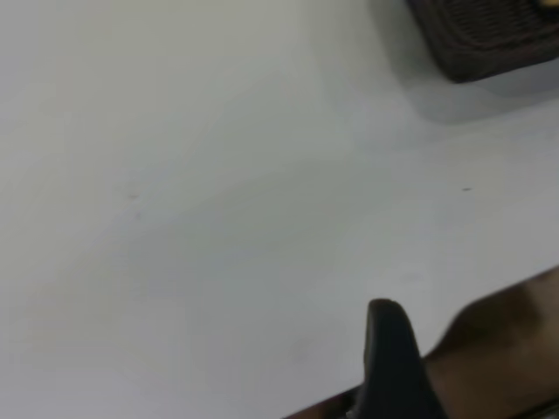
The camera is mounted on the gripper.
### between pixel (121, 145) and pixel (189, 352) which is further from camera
pixel (121, 145)

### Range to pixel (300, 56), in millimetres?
522

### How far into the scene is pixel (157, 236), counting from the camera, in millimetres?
478

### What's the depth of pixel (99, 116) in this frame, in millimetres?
528

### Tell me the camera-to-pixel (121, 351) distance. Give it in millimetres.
447

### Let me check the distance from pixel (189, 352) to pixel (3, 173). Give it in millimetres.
258

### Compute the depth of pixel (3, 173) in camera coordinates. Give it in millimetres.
520

